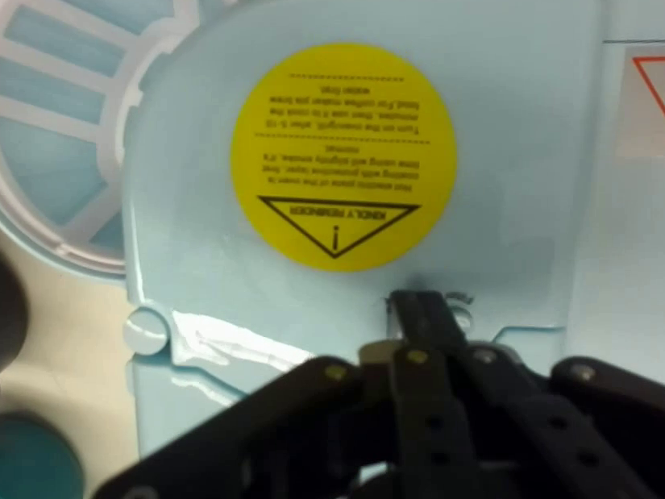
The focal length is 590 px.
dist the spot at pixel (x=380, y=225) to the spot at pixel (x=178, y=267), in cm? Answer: 6.4 cm
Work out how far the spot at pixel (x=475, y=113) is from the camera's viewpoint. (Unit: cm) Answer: 16.7 cm
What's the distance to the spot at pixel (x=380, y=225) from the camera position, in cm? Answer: 17.6 cm
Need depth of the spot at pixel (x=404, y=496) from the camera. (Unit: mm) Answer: 79 mm
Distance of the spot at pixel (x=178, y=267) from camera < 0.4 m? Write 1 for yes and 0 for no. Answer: 1
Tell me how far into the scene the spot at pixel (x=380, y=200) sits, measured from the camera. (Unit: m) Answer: 0.174 m
